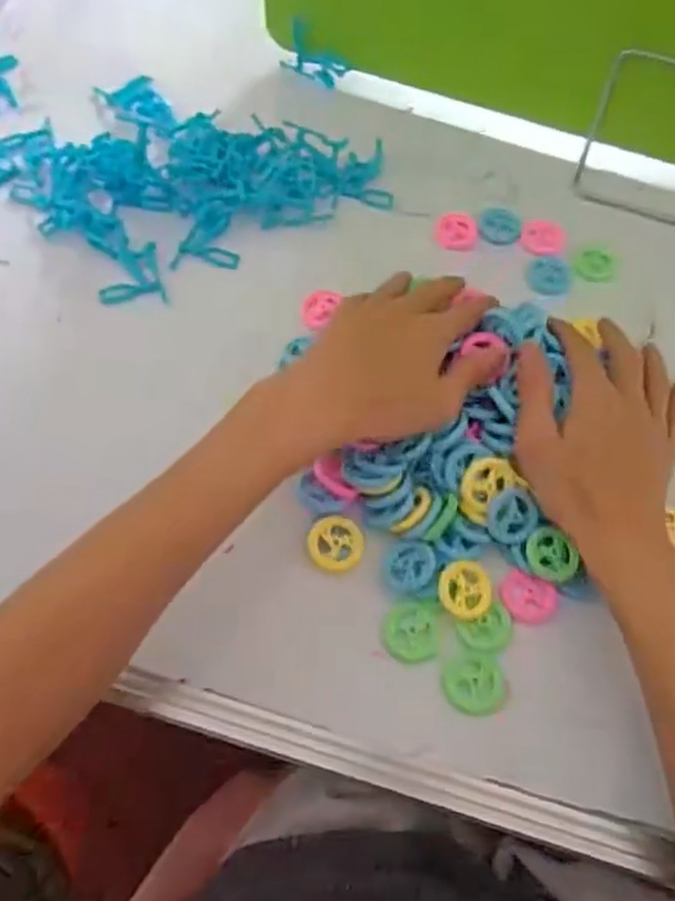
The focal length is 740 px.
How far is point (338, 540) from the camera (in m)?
0.397
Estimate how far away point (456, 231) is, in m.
0.508
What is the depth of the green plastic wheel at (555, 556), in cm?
39.7
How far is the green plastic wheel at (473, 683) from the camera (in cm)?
37.0
